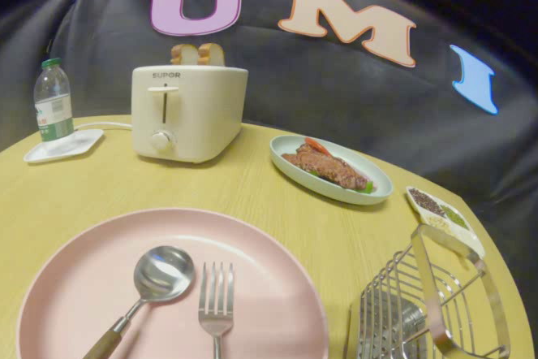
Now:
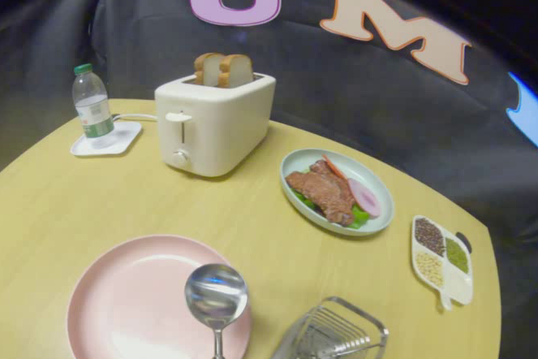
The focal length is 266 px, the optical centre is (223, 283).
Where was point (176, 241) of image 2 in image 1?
[179, 217]
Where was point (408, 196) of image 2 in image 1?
[391, 172]
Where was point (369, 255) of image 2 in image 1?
[386, 222]
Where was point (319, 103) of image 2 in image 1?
[279, 103]
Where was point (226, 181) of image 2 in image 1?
[213, 167]
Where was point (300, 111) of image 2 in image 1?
[263, 115]
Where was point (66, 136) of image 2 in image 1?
[19, 150]
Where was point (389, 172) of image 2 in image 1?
[363, 157]
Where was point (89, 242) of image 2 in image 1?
[54, 239]
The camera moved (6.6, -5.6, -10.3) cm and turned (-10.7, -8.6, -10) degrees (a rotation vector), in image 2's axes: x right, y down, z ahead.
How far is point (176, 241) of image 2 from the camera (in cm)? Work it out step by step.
Match in image 1: (179, 217)
Lens distortion: too large to triangulate
Depth by eye: about 31.7 cm
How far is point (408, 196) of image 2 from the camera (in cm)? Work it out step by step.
Match in image 1: (391, 172)
Lens distortion: too large to triangulate
Depth by eye: about 42.9 cm
